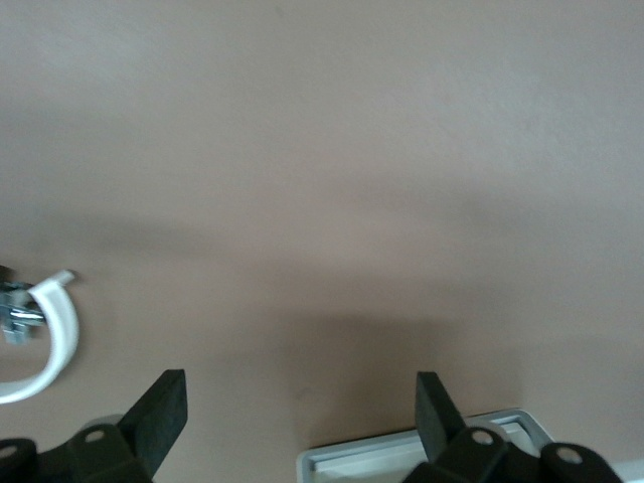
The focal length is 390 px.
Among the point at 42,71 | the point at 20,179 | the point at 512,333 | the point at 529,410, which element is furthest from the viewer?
the point at 529,410

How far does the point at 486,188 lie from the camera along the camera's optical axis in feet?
1.26

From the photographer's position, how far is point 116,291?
382 mm

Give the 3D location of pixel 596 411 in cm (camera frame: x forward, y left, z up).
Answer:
(49.6, -34.8, -21.2)

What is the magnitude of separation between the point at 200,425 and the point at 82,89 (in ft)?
1.19

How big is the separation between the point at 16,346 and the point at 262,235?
0.27m

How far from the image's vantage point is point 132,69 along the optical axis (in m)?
0.32

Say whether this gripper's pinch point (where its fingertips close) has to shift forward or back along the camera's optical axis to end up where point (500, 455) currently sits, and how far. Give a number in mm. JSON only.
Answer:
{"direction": "back", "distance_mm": 67}

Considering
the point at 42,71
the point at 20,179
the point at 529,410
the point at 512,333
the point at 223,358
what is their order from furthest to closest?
the point at 529,410, the point at 512,333, the point at 223,358, the point at 20,179, the point at 42,71

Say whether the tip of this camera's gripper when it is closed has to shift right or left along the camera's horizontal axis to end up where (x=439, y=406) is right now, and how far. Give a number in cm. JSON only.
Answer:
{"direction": "right", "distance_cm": 4.6}

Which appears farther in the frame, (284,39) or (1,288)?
(1,288)

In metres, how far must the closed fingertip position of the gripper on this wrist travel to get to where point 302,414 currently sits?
0.32

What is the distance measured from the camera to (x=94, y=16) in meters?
0.31

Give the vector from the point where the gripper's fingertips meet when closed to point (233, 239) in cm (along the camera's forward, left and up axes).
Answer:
(21.2, 7.8, 6.8)

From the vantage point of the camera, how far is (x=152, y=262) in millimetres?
376

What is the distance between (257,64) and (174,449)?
0.42 m

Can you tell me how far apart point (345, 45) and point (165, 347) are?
0.34 meters

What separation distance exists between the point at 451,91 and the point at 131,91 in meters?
0.28

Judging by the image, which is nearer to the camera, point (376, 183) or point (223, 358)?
point (376, 183)

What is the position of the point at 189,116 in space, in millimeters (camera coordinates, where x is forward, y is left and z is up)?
(338, 118, 113)

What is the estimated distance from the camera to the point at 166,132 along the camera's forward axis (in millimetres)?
340

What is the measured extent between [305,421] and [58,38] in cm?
44.2

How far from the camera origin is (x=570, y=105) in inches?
14.41

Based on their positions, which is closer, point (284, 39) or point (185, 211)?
point (284, 39)

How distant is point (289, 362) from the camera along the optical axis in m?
0.43

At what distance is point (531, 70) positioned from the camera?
35.3 cm

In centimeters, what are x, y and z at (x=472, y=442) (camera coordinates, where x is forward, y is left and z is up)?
(10.2, -3.9, -5.2)
